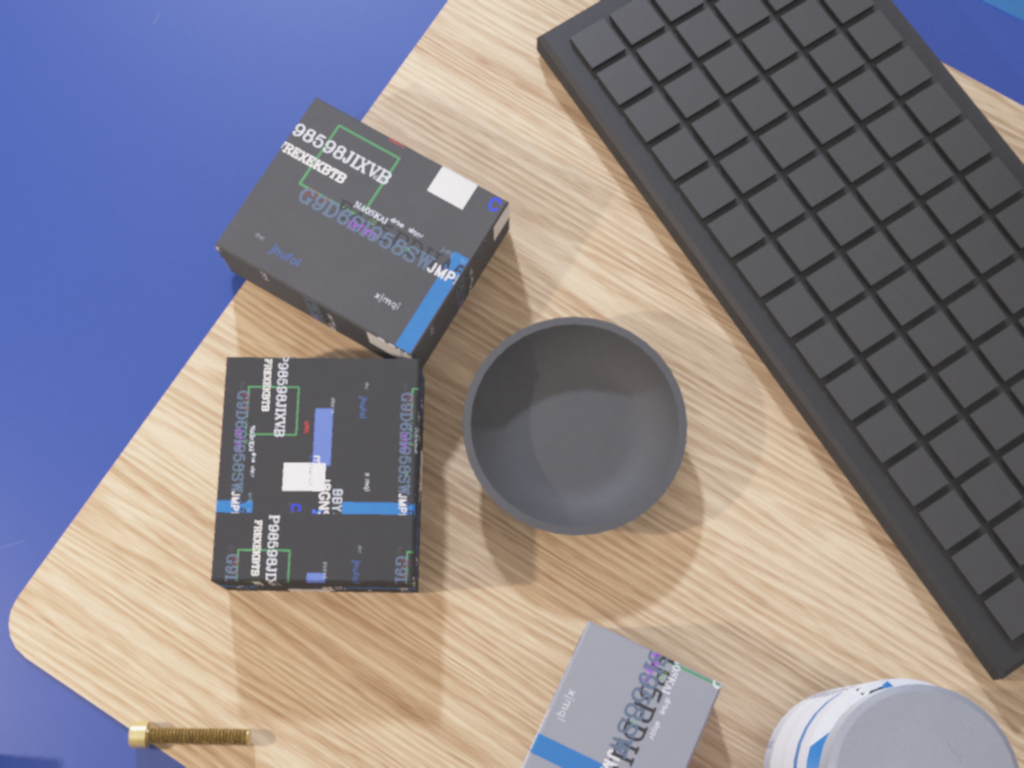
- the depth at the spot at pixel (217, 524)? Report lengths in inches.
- 18.7 in
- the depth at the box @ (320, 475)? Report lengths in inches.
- 18.9 in
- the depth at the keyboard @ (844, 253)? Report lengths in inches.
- 20.5 in
